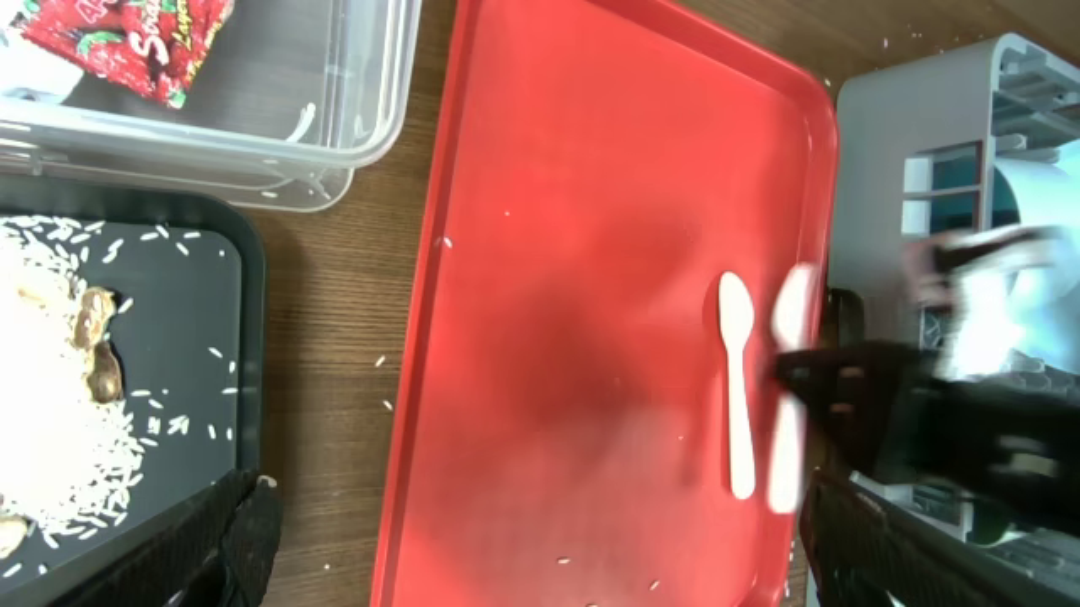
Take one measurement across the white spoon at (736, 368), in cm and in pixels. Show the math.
True span ≈ 15.6 cm
Edges: (736, 275), (738, 498)
Span in the image = √((738 - 736)² + (498 - 275)²) = 223 px
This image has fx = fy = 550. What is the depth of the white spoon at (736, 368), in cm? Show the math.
Depth = focal length × true span / span in the image = 550 × 15.6 / 223 = 38.5 cm
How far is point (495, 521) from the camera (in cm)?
30.2
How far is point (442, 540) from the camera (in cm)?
28.9
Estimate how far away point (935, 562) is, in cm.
6.4
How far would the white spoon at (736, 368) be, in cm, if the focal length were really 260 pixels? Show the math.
Depth = focal length × true span / span in the image = 260 × 15.6 / 223 = 18.2 cm
